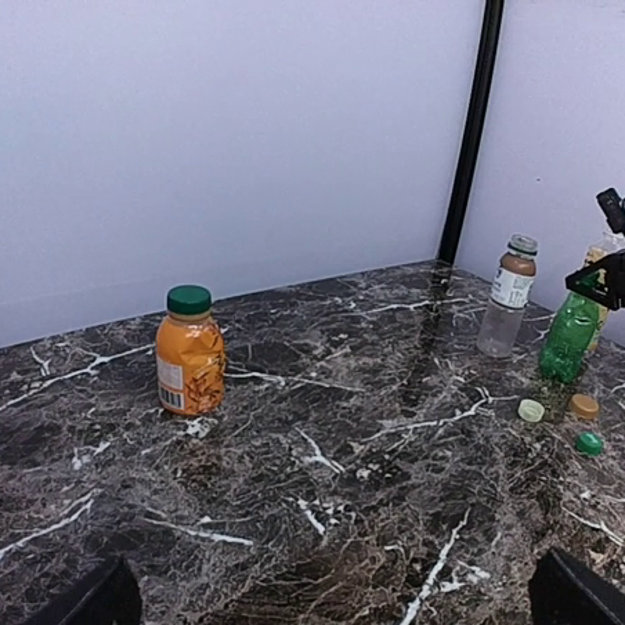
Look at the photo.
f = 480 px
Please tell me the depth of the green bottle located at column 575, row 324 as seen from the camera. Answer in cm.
The camera is 55.8 centimetres from the green bottle located at column 575, row 324.
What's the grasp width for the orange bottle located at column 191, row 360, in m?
Best guess: 0.061 metres.
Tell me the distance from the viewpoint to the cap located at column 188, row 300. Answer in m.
I'd say 0.399 metres.
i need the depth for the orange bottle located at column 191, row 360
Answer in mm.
It's roughly 410 millimetres from the lens.
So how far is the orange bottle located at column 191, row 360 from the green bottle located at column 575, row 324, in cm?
Somewhere around 46.9 centimetres.
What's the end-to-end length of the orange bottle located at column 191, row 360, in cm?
12.1 centimetres end to end.
